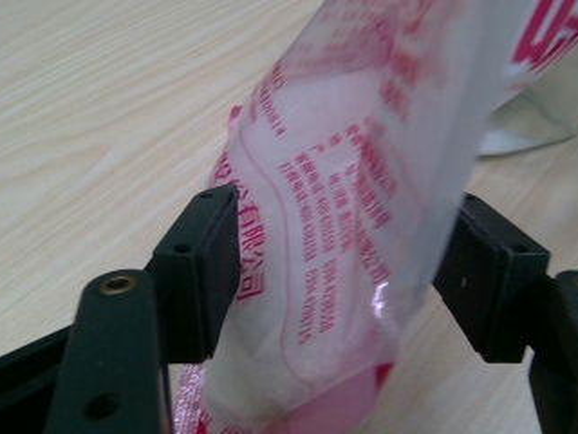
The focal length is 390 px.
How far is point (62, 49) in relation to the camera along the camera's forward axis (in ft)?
0.779

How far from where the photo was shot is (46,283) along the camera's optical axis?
0.502 feet

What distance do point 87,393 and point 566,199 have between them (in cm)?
19.5

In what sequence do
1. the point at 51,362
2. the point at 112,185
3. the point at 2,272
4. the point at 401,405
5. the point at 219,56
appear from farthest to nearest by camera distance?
the point at 219,56, the point at 112,185, the point at 2,272, the point at 401,405, the point at 51,362

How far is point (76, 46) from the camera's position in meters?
0.239

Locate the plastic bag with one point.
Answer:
(351, 181)

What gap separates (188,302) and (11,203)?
0.467ft

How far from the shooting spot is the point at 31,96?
0.701 ft

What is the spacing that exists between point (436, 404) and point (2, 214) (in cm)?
18.7

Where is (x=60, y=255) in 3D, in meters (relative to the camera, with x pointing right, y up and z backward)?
(-0.090, -0.015, -0.159)

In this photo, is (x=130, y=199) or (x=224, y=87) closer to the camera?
(x=130, y=199)

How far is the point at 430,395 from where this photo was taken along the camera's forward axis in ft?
0.419

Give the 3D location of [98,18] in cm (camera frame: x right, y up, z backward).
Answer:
(-12.1, 12.7, -25.5)

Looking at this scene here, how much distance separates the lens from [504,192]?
17.3 centimetres

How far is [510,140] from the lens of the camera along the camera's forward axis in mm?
173

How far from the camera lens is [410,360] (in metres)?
0.134

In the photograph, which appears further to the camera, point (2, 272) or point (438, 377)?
point (2, 272)

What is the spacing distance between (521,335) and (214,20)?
0.253 m
